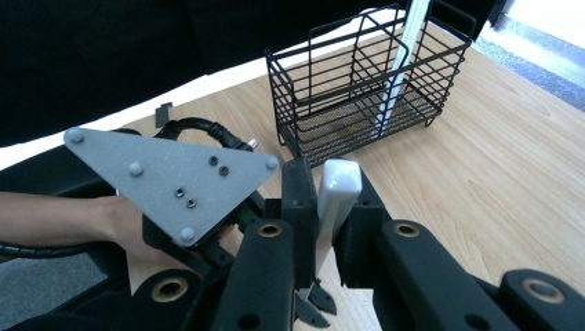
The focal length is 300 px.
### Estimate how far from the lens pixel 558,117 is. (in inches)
15.7 in

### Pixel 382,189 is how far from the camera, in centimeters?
35.3 cm

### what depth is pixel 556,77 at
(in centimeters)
137.0 cm

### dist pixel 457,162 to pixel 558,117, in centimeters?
16.8 cm

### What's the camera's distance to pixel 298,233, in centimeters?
8.0 cm

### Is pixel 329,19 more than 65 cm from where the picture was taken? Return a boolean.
true

